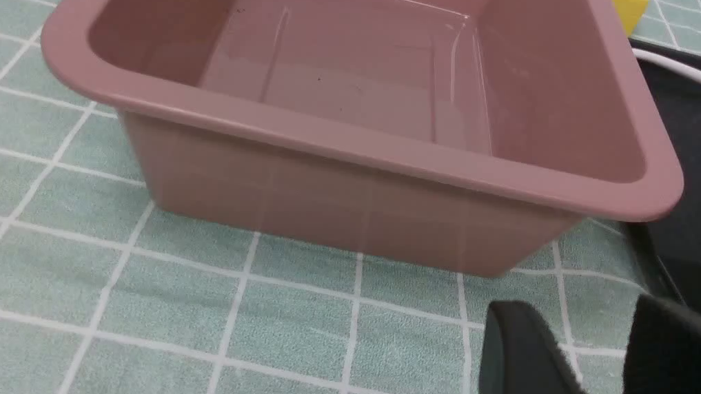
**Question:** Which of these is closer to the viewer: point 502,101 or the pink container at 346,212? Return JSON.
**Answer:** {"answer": "pink container at 346,212"}

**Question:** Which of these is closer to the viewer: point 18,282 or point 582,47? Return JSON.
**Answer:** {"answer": "point 18,282"}

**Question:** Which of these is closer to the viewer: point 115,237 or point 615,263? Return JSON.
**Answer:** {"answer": "point 115,237"}

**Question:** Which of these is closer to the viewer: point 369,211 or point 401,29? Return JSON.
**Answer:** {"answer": "point 369,211"}

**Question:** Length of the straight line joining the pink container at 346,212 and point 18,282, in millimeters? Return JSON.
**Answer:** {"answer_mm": 133}

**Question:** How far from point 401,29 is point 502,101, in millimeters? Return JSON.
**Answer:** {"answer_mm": 107}

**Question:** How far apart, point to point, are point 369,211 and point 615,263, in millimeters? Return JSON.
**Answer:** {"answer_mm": 161}

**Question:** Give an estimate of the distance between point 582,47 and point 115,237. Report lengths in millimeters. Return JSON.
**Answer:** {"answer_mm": 236}

